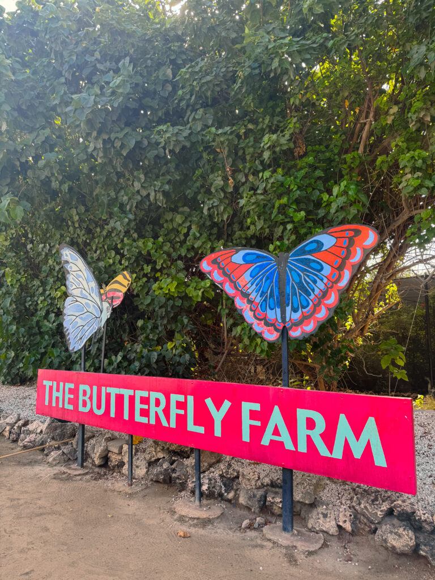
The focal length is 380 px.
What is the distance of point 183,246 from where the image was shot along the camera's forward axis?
4.24 m

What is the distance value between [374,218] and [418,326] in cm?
351

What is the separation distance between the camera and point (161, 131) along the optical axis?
3945 mm

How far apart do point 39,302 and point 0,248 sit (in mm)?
1388

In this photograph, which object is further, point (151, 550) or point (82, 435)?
point (82, 435)

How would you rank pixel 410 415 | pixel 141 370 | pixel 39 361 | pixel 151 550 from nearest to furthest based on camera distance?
pixel 410 415 < pixel 151 550 < pixel 141 370 < pixel 39 361

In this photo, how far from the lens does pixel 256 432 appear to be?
2621 millimetres

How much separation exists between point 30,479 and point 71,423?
42.7 inches

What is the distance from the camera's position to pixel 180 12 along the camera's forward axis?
380 cm

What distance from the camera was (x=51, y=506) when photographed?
10.1ft

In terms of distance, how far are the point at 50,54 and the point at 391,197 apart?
4.16 metres

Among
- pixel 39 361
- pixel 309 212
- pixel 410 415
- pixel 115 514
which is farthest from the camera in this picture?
pixel 39 361

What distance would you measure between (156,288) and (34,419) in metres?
2.74

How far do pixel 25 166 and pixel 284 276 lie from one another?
3704 mm

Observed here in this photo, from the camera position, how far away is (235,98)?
3850 mm

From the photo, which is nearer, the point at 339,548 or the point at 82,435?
the point at 339,548

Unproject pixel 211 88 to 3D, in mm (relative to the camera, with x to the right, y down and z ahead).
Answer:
(-58, -1978, 3727)

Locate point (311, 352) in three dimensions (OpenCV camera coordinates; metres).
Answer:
(0.90, 0.59, 3.62)

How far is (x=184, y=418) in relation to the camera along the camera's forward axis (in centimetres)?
304

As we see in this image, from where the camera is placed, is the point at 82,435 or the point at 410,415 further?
the point at 82,435

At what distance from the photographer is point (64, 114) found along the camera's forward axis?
14.3 feet

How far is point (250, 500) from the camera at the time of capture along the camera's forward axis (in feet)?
9.50

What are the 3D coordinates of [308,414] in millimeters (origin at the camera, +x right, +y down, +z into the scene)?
(577, 788, 2395)
